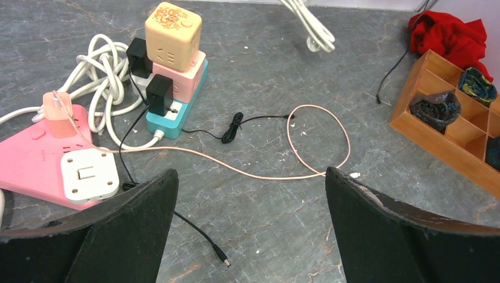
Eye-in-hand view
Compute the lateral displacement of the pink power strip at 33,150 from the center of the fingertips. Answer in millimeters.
Left 265 millimeters
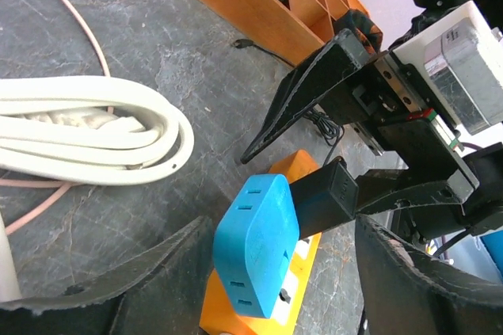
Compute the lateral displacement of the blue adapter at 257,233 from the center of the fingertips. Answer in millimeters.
Left 12 millimeters
